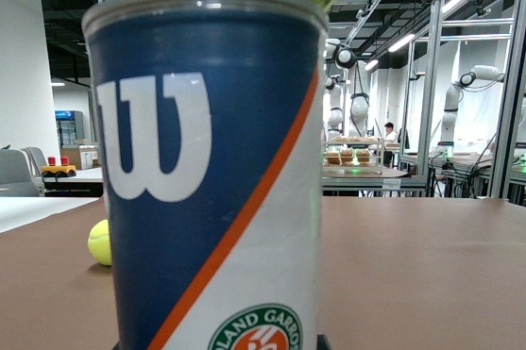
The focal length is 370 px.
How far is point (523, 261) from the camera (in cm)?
53.0
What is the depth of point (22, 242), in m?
0.653
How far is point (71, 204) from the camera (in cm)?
106.8
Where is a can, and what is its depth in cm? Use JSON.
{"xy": [212, 221], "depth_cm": 9.9}
